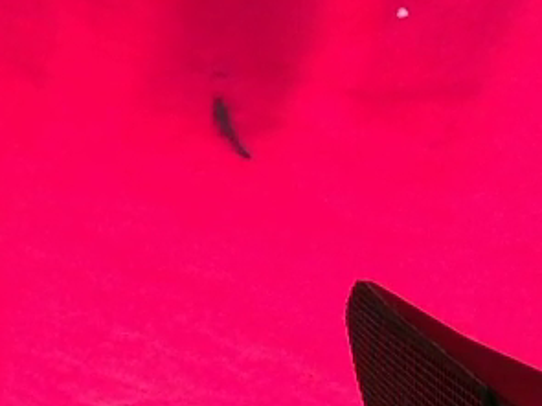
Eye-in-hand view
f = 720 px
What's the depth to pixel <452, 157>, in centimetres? I'd say 19.1cm.
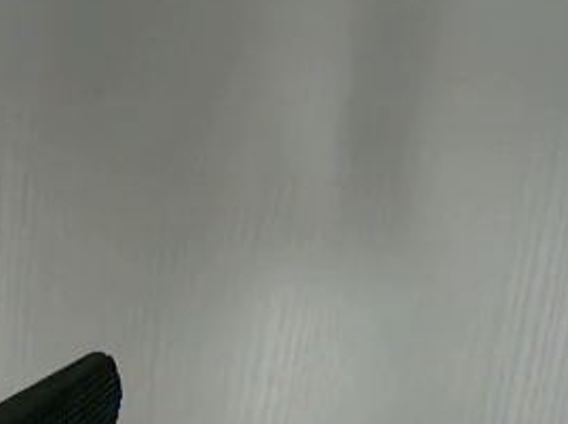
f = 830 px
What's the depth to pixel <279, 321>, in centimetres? I'd say 30.9cm.
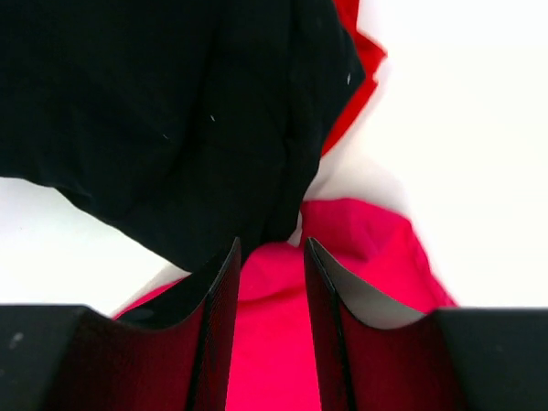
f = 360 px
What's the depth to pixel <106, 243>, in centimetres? I'd say 30.4cm.
